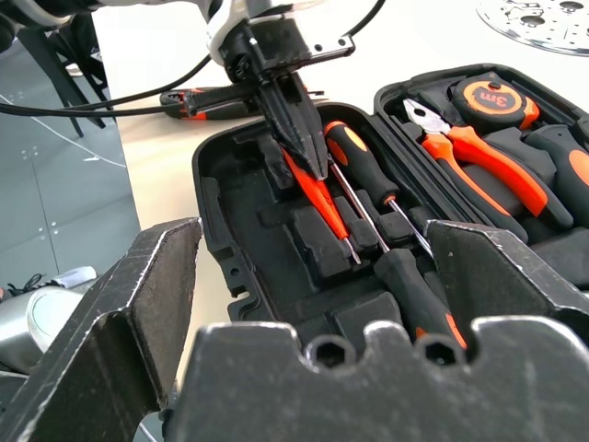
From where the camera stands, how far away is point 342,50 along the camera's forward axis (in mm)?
245

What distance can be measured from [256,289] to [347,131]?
0.14 metres

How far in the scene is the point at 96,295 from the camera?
62 millimetres

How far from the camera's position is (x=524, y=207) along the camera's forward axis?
0.774ft

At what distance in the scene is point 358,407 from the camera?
41 millimetres

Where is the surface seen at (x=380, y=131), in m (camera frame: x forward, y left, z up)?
(0.267, -0.065, 0.063)

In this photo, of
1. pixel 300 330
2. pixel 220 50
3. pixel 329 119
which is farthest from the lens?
pixel 329 119

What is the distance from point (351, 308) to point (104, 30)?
0.48 meters

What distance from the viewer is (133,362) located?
62 millimetres

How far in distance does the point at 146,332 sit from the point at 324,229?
0.548ft

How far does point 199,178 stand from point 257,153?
0.05 m

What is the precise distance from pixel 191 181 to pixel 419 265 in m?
0.18

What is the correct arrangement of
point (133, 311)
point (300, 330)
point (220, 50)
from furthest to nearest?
point (220, 50), point (300, 330), point (133, 311)

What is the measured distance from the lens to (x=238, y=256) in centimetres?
20.7

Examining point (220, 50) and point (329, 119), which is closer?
point (220, 50)

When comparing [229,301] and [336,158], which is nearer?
[229,301]

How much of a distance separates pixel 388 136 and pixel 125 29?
0.39m

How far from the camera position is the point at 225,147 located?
276 millimetres

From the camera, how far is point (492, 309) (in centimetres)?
7.3

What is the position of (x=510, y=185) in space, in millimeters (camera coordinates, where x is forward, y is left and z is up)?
(243, -146, 22)

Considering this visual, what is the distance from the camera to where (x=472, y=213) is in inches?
8.72

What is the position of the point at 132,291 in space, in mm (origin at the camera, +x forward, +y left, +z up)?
(61, 27, -12)

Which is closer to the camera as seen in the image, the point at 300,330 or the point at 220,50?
the point at 300,330
